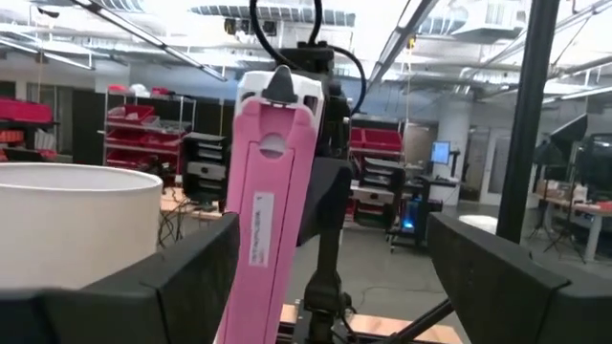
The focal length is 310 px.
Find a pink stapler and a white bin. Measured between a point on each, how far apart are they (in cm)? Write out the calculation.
Pink stapler: pixel (279, 99), depth: about 15.4 cm
White bin: pixel (79, 210), depth: about 23.3 cm
Offset across the image: about 17.2 cm
Depth offset = 23.3 - 15.4 = 7.9 cm
Distance = sqrt(offset across the image^2 + depth offset^2) = sqrt(17.2^2 + 7.9^2) = 18.9 cm
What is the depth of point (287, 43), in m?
4.760
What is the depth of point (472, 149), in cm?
521.6
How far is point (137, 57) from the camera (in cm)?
524.8
